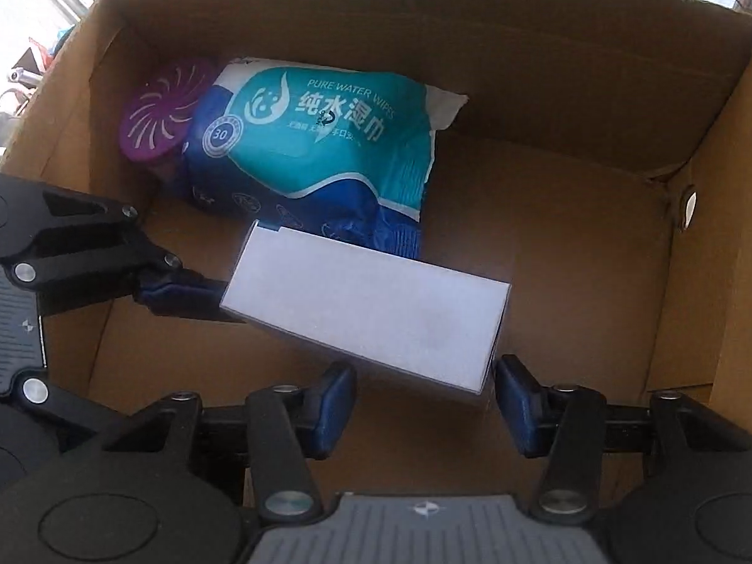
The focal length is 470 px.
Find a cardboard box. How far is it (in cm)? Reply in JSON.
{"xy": [579, 204], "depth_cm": 20.4}
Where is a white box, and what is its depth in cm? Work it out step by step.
Location: (292, 270)
Endpoints: (350, 356), (378, 251)
Span in pixels = sqrt((378 - 350)^2 + (356 - 251)^2) = 109 px
True span ≈ 3.0 cm
Depth = focal length * true span / span in pixels = 470 * 3.0 / 109 = 12.9 cm
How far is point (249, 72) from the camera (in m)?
0.19
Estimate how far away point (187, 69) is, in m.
0.20
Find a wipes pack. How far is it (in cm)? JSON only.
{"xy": [320, 150], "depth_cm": 16.6}
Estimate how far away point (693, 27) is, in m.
0.12
